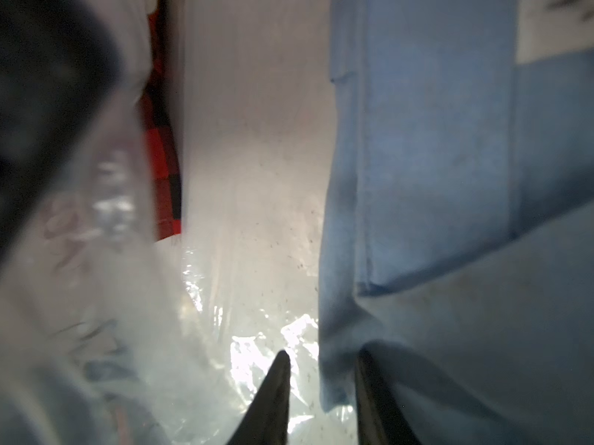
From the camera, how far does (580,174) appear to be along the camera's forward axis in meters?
0.045

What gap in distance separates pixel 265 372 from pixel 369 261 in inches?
4.51

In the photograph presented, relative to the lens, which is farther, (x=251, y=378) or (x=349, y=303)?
(x=251, y=378)

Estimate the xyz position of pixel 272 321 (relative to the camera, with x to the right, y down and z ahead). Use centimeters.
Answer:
(-1.3, 5.3, 14.5)

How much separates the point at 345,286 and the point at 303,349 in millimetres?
52

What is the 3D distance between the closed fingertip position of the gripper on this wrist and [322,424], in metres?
0.052

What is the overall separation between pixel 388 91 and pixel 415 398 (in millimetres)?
90

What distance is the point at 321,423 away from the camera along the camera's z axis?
0.124 meters

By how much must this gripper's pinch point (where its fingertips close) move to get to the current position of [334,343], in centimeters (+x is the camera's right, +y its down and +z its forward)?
(0.7, -0.4, 0.7)

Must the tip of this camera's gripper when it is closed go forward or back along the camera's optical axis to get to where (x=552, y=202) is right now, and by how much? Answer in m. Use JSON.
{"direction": "back", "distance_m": 0.046}

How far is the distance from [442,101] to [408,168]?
0.017m

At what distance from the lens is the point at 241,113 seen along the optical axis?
0.475ft

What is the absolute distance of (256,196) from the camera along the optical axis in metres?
0.141

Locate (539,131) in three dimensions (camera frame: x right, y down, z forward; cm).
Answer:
(5.1, -1.8, 4.8)

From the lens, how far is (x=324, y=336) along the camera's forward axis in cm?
10.5

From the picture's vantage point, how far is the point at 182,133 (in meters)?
0.215

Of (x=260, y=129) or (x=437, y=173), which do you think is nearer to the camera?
(x=437, y=173)

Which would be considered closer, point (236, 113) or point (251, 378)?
point (236, 113)

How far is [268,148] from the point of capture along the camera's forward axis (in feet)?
0.424

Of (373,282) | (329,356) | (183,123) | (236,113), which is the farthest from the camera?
(183,123)

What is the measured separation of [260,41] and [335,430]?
181 millimetres

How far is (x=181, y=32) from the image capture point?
0.199m

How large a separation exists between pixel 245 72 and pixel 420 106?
11.0cm

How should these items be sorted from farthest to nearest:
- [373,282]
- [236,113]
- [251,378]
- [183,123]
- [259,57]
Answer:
[183,123]
[251,378]
[236,113]
[259,57]
[373,282]

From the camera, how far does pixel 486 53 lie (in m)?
0.052

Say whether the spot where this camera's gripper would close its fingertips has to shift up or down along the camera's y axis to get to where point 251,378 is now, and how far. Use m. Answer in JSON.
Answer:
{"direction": "down", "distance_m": 0.048}

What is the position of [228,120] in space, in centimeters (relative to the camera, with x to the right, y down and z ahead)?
(-4.0, -5.8, 15.6)
